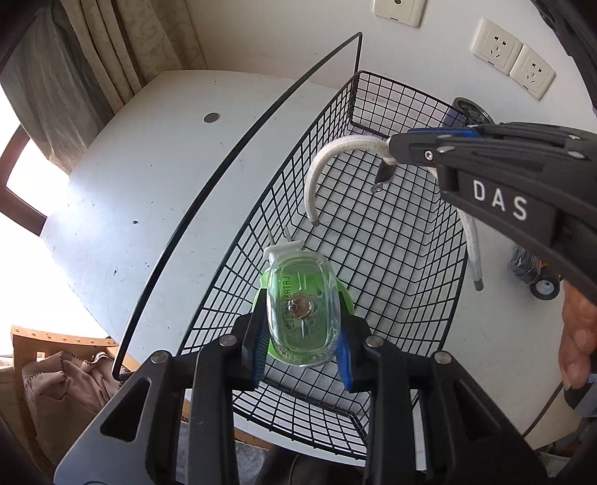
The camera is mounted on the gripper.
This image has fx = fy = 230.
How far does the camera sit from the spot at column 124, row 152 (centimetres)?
About 28.6cm.

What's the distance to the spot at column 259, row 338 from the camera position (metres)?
Around 0.084m.

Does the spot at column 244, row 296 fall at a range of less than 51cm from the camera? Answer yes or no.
Yes

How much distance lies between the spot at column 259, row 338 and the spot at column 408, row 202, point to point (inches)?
That's roughly 9.1in.

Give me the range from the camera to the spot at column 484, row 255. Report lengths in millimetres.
Its depth is about 219mm.

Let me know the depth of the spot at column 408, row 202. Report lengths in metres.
The spot at column 408, row 202 sits about 0.246m away.

